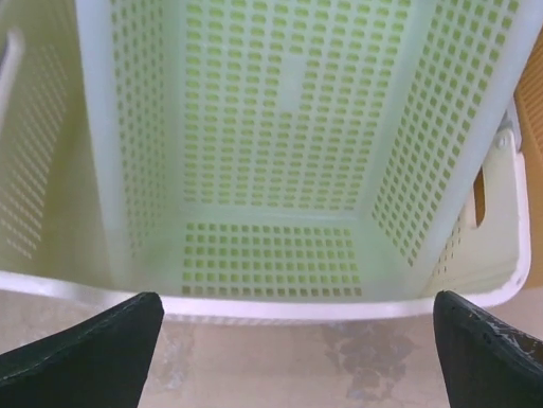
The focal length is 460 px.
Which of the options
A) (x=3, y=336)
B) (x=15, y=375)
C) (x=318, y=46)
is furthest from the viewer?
(x=3, y=336)

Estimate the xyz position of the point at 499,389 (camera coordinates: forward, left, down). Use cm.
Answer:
(9.0, -4.8, 3.9)

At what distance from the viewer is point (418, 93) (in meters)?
0.37

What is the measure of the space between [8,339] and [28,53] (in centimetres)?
23.4

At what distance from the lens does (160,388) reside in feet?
1.34

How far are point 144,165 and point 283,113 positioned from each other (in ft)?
0.41

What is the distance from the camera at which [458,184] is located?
341mm

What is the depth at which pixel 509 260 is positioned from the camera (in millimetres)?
304

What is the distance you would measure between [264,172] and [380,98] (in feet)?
0.41

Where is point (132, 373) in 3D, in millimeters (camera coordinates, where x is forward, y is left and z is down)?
(128, 38, 47)

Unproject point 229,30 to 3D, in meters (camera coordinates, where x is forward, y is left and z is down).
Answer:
(0.356, 0.031, -0.131)

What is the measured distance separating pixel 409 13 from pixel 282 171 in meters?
0.17

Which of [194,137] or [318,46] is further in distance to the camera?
[194,137]

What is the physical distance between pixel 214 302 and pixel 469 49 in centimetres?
24.6

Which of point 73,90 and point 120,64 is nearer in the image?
point 120,64

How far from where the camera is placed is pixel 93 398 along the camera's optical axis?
105mm

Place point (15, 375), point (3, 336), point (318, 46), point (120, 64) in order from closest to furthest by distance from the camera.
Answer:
point (15, 375)
point (120, 64)
point (318, 46)
point (3, 336)

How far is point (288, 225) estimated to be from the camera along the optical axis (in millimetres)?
460

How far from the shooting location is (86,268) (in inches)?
16.65

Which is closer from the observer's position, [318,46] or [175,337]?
[318,46]

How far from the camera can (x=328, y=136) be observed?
414 millimetres

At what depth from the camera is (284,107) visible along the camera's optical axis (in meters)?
0.40

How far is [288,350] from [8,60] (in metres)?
0.32
